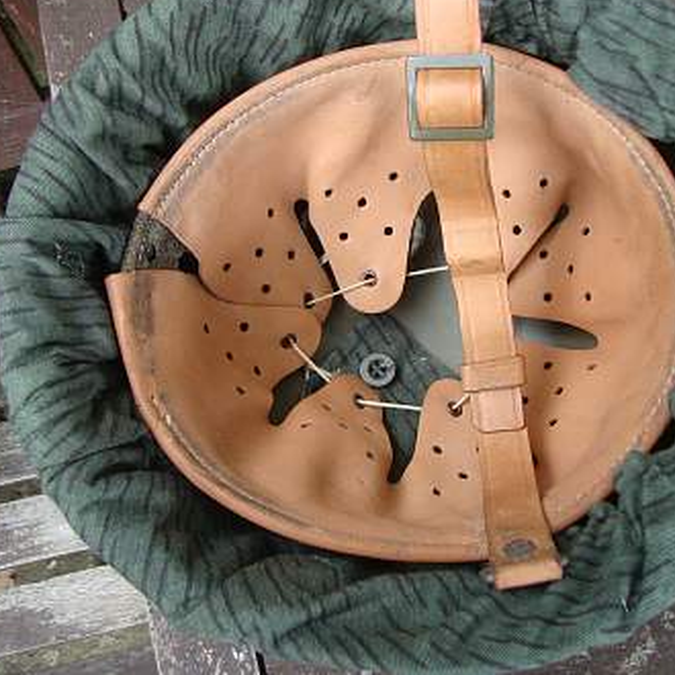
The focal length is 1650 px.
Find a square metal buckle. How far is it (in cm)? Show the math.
Location: (451, 64)
Edge pixels: (422, 56), (481, 138)
Apparent size = sqrt((481 - 422)^2 + (138 - 56)^2) = 101 px
True size: about 3.7 cm
Distance = focal length * true size / apparent size = 1650 * 3.7 / 101 = 60.4 cm
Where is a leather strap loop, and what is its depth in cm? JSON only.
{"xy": [481, 273], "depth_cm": 64.5}
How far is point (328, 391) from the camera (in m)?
0.699
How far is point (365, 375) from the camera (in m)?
0.716
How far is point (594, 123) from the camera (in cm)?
63.4
